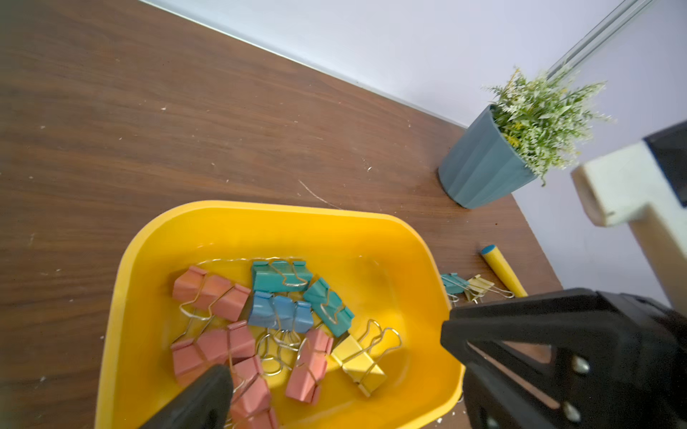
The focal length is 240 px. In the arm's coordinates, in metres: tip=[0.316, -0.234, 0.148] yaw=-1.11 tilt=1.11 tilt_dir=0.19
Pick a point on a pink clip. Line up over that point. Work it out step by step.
Pink clip: pixel (242, 341)
Spot straight below the gripper: (269, 384)
Error right in the picture ~ -0.026 m
Error up in the picture ~ 0.026 m
Picture right, in the arm's axes = (cos(yaw), sin(yaw)) = (cos(-1.11), sin(-1.11)) = (0.445, -0.896)
Picture up, in the arm's axes = (-sin(yaw), cos(yaw)) = (0.896, 0.445)
Move = error right * picture right + error up * picture up = -0.026 * (0.445, -0.896) + 0.026 * (0.896, 0.445) = (0.012, 0.035) m
Target = tip + move = (0.316, -0.234) + (0.012, 0.035) = (0.328, -0.199) m
Distance to move = sqrt(0.012**2 + 0.035**2) = 0.037 m
Already lined up (within 0.02 m)? 0.037 >= 0.02, so no
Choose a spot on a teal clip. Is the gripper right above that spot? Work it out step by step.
Teal clip: pixel (277, 276)
Spot straight below the gripper: (269, 384)
Error right in the picture ~ -0.007 m (measured parallel to the ground, though from here the point appears right of the landing spot)
Error up in the picture ~ 0.078 m
Picture right, in the arm's axes = (cos(yaw), sin(yaw)) = (cos(-1.11), sin(-1.11)) = (0.445, -0.896)
Picture up, in the arm's axes = (-sin(yaw), cos(yaw)) = (0.896, 0.445)
Move = error right * picture right + error up * picture up = -0.007 * (0.445, -0.896) + 0.078 * (0.896, 0.445) = (0.067, 0.041) m
Target = tip + move = (0.316, -0.234) + (0.067, 0.041) = (0.383, -0.193) m
Distance to move = sqrt(0.067**2 + 0.041**2) = 0.079 m
Lined up (within 0.02 m)? 0.079 >= 0.02, so no
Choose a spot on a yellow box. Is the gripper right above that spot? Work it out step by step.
Yellow box: pixel (370, 255)
Spot straight below the gripper: (269, 384)
Error right in the picture ~ 0.101 m
Error up in the picture ~ 0.126 m
Picture right, in the arm's axes = (cos(yaw), sin(yaw)) = (cos(-1.11), sin(-1.11)) = (0.445, -0.896)
Picture up, in the arm's axes = (-sin(yaw), cos(yaw)) = (0.896, 0.445)
Move = error right * picture right + error up * picture up = 0.101 * (0.445, -0.896) + 0.126 * (0.896, 0.445) = (0.158, -0.034) m
Target = tip + move = (0.316, -0.234) + (0.158, -0.034) = (0.474, -0.268) m
Distance to move = sqrt(0.158**2 + (-0.034)**2) = 0.162 m
Lined up (within 0.02 m)? 0.162 >= 0.02, so no
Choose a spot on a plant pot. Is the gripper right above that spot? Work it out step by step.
Plant pot: pixel (483, 170)
Spot straight below the gripper: (269, 384)
Error right in the picture ~ 0.272 m
Error up in the picture ~ 0.272 m
Picture right, in the arm's axes = (cos(yaw), sin(yaw)) = (cos(-1.11), sin(-1.11)) = (0.445, -0.896)
Picture up, in the arm's axes = (-sin(yaw), cos(yaw)) = (0.896, 0.445)
Move = error right * picture right + error up * picture up = 0.272 * (0.445, -0.896) + 0.272 * (0.896, 0.445) = (0.365, -0.123) m
Target = tip + move = (0.316, -0.234) + (0.365, -0.123) = (0.681, -0.357) m
Distance to move = sqrt(0.365**2 + (-0.123)**2) = 0.385 m
Lined up (within 0.02 m)? 0.385 >= 0.02, so no
